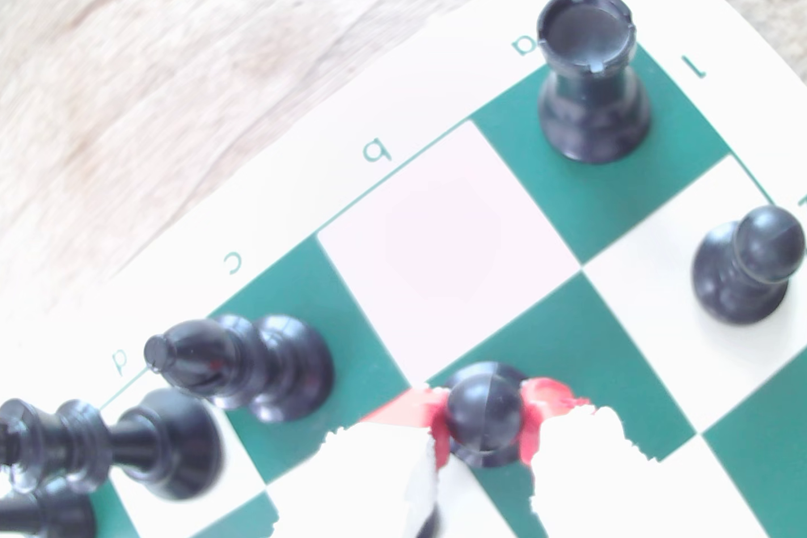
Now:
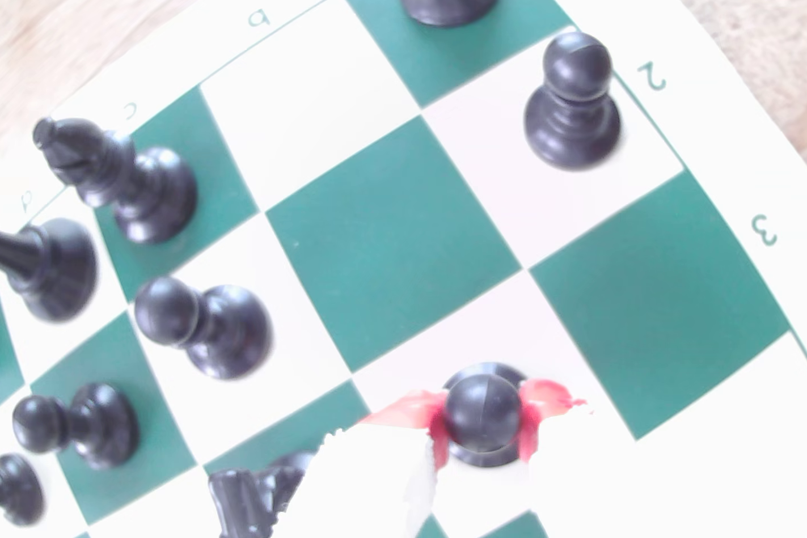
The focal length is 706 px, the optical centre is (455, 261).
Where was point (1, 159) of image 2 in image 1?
[79, 307]
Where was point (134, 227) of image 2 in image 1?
[266, 409]
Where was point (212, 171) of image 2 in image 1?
[347, 340]
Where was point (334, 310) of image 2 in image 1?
[507, 489]
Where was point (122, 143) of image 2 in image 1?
[245, 333]
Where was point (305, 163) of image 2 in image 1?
[458, 331]
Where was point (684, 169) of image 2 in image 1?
out of view
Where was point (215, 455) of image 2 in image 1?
out of view
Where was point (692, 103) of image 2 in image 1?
out of view
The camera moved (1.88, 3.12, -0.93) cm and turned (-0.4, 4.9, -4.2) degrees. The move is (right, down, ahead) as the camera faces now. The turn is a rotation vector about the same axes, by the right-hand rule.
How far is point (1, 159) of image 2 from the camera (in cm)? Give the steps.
In image 1: (79, 307)
Lens distortion: too large to triangulate
Depth ≈ 15.2 cm
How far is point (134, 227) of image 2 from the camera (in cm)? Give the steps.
In image 1: (266, 409)
Lens distortion: too large to triangulate
Depth ≈ 13.3 cm
